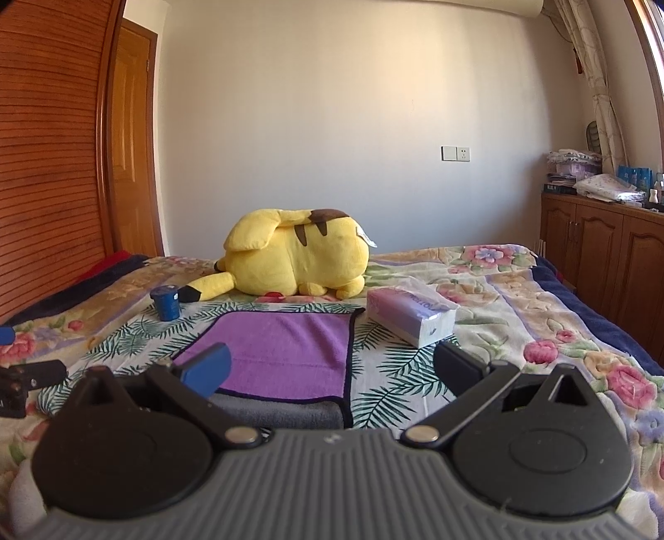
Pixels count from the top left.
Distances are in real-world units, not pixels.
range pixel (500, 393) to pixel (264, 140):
1.846 metres
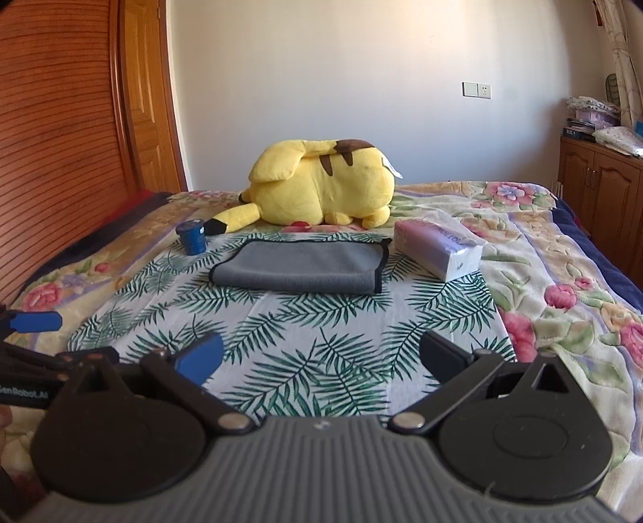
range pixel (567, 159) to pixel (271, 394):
1.891 metres
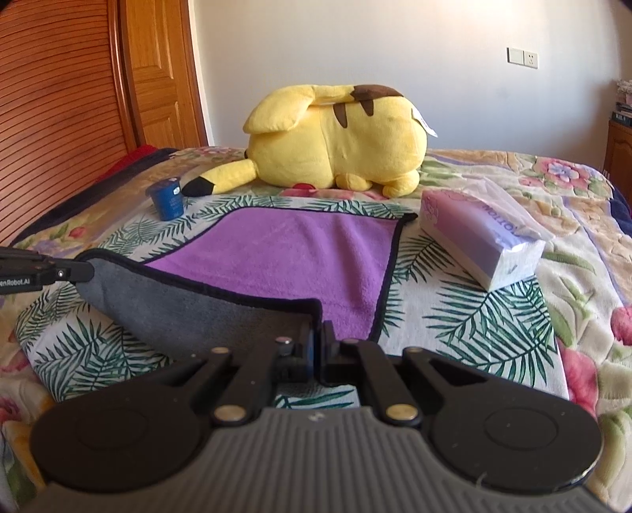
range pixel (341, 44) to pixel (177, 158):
1.051 metres
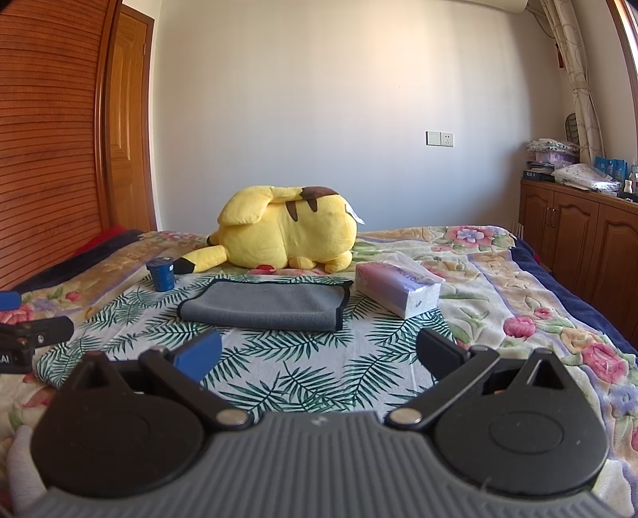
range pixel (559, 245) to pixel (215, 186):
2.065 metres
